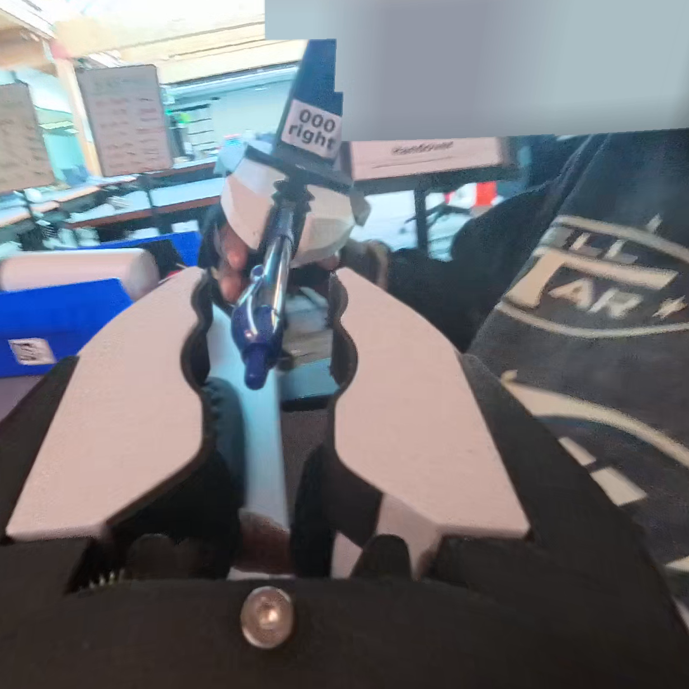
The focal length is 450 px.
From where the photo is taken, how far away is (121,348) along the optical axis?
3.47 inches

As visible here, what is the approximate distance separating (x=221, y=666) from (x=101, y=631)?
14 mm

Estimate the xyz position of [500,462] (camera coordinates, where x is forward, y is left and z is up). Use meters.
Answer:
(0.078, -0.023, -0.018)

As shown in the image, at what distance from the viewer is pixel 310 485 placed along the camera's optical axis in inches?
10.83

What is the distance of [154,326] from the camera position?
0.095 metres

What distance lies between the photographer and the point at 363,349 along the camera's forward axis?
0.316 feet

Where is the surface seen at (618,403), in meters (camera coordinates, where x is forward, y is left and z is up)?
(0.218, -0.114, -0.023)

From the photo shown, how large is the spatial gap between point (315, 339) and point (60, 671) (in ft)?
0.803

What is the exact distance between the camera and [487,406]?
0.087 meters

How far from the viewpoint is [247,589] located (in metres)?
0.053

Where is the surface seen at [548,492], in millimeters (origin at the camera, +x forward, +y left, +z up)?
(74, -29, -21)

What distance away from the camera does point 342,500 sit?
2.99 inches

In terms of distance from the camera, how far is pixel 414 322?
10.6cm

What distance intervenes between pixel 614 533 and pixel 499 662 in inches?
1.11

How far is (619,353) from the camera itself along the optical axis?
0.229 metres

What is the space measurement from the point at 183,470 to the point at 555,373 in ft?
0.740
